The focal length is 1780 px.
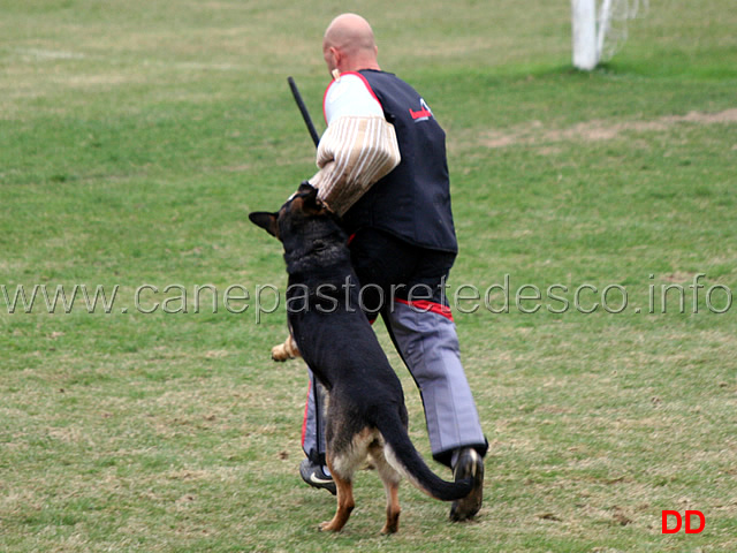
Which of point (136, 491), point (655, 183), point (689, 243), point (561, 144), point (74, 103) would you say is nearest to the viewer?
point (136, 491)

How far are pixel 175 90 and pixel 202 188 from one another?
11079 millimetres

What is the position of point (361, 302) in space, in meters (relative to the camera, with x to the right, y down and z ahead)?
(-0.03, 0.12, 7.95)

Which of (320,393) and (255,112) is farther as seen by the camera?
(255,112)

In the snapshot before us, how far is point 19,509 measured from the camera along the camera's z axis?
8047 mm

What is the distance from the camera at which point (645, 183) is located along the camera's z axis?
70.6 feet

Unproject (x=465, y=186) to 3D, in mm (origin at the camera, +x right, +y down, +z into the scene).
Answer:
(1226, -1139, 22421)

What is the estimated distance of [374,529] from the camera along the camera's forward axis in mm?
7719

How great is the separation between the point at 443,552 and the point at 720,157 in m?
17.3

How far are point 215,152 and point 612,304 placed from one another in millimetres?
12172

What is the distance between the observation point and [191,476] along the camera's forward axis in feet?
29.1

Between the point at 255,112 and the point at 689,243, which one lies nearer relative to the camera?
the point at 689,243

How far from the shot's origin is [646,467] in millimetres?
8656

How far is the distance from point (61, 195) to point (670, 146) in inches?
330

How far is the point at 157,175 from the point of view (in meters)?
24.2

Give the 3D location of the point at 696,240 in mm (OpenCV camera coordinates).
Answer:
(3300, -365, 17921)

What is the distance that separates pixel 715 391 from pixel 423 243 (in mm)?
3469

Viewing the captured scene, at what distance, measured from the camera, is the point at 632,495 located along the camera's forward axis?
7972 mm

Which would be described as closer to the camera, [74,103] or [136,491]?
[136,491]

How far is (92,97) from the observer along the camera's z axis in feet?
105

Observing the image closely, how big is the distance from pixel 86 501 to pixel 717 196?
13351mm

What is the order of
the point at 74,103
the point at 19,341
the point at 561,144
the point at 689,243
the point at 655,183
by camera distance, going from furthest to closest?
1. the point at 74,103
2. the point at 561,144
3. the point at 655,183
4. the point at 689,243
5. the point at 19,341

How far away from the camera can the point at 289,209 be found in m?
8.02
